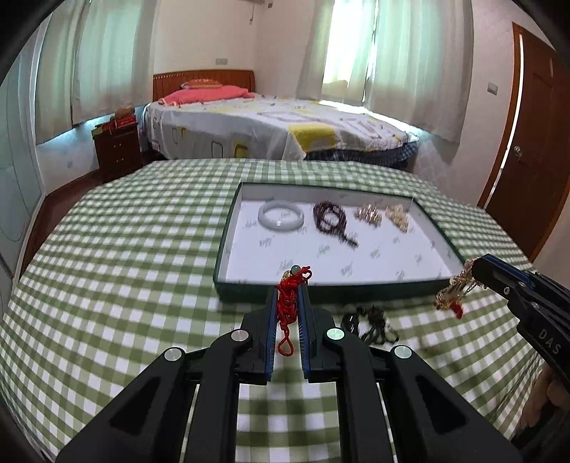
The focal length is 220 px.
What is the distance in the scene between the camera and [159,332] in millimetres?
169

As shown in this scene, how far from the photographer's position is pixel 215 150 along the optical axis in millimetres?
868

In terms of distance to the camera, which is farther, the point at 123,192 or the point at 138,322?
the point at 123,192

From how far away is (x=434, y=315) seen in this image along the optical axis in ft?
0.689

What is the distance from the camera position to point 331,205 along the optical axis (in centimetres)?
35.0

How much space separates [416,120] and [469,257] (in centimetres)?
154.5

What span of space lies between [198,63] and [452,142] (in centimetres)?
272.8

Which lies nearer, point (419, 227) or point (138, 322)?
point (138, 322)

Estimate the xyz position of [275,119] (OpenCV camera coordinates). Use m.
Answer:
(-0.044, -0.428, 0.703)

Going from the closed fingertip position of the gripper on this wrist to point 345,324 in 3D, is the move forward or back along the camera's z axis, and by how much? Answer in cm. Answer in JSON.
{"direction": "forward", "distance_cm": 6.1}

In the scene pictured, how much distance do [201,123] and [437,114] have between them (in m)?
1.645

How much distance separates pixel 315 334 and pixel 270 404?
115 millimetres

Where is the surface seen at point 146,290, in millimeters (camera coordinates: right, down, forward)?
(-159, 58, 203)

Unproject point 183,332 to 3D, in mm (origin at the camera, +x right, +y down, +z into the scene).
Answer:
(-99, 88, 176)

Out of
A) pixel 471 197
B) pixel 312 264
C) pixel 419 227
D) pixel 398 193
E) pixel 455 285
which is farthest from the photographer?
pixel 471 197

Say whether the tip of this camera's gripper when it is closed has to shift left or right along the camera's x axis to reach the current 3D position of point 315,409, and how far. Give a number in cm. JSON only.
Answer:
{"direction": "right", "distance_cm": 2.2}

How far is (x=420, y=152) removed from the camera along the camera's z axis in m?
1.483

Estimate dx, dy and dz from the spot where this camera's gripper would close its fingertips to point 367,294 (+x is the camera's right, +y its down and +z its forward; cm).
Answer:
(8.2, 2.3, 8.1)

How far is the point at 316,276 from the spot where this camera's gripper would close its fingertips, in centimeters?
12.2

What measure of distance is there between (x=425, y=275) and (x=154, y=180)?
546 millimetres

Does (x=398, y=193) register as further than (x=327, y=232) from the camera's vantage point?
Yes

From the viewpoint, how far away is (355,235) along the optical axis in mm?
315

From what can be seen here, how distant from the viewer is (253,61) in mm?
2196

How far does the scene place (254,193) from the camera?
1.171 ft

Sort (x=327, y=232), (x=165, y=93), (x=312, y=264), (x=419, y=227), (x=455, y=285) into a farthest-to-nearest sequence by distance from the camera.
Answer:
(x=165, y=93) → (x=419, y=227) → (x=327, y=232) → (x=312, y=264) → (x=455, y=285)

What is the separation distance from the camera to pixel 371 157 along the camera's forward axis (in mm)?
1010

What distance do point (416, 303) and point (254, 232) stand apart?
234 millimetres
